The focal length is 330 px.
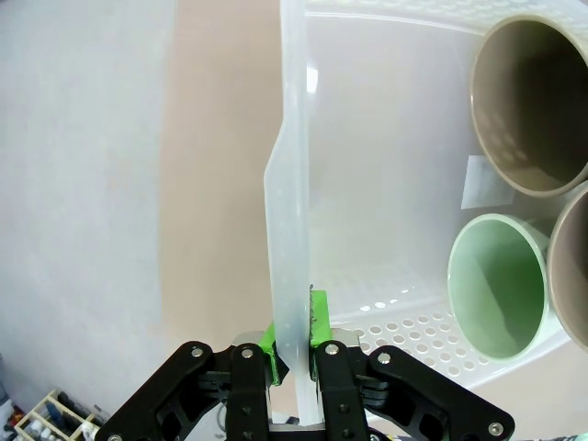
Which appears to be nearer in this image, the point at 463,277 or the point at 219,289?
the point at 463,277

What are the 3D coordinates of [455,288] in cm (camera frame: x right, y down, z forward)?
(9.9, 4.0, 18.6)

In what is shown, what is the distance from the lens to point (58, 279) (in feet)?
5.40

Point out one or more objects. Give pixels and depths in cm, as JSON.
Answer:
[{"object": "basket", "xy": [288, 198], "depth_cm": 9.4}]

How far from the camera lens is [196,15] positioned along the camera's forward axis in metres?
0.25

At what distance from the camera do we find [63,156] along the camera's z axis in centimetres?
136.7

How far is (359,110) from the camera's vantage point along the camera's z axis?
175 millimetres

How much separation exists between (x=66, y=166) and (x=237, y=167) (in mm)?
1562

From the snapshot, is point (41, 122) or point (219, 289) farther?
point (41, 122)

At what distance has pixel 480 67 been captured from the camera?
0.15 metres

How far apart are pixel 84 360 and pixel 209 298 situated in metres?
2.25

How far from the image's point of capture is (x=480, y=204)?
20.3cm

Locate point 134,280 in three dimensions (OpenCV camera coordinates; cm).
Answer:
(-78.0, 27.4, 149.1)

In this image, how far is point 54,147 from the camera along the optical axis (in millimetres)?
1365

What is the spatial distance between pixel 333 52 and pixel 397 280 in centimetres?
15.1

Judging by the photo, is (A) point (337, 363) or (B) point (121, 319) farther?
(B) point (121, 319)

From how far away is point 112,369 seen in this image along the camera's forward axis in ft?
5.97

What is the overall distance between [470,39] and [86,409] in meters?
3.26
